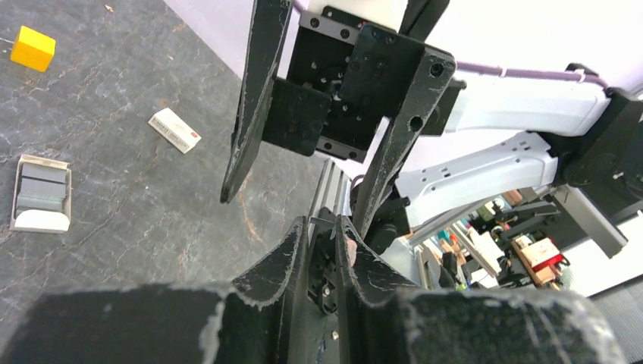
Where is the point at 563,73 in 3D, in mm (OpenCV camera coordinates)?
(267, -124, 366)

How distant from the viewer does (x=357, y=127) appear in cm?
24.0

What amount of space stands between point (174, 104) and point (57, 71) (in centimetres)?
13.3

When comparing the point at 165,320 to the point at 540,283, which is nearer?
the point at 165,320

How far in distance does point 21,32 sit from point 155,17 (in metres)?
0.293

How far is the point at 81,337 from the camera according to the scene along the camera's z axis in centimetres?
3.2

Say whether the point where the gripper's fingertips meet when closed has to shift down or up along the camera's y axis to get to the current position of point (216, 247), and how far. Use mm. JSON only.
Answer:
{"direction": "down", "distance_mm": 51}

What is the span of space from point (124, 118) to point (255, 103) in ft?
0.845

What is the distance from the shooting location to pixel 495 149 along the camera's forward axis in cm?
43.0

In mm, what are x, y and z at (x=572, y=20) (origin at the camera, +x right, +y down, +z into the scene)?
(444, -294, 587)

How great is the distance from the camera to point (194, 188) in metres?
0.382

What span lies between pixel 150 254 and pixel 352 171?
0.550 meters

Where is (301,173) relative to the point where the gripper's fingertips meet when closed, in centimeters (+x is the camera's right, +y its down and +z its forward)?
(-4.5, -3.7, 46.5)

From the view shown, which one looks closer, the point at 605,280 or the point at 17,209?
the point at 17,209

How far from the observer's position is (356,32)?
0.667 feet

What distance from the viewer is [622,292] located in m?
3.184

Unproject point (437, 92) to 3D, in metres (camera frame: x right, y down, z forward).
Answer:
(0.066, -0.054, 0.194)

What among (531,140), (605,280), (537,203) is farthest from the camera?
(605,280)

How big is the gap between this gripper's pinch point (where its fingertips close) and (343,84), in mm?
108

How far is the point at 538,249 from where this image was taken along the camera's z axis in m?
2.936

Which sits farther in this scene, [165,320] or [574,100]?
[574,100]

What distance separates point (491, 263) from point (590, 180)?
1095 millimetres

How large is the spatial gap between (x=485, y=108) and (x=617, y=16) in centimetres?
48.0

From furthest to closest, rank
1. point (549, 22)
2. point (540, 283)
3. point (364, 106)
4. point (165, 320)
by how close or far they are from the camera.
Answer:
point (540, 283), point (549, 22), point (364, 106), point (165, 320)

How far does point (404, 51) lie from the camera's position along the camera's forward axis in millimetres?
201

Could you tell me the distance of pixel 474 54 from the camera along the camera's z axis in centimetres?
63.0

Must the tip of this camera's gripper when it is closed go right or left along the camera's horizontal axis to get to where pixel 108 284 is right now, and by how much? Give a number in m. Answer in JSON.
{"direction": "left", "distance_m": 0.166}
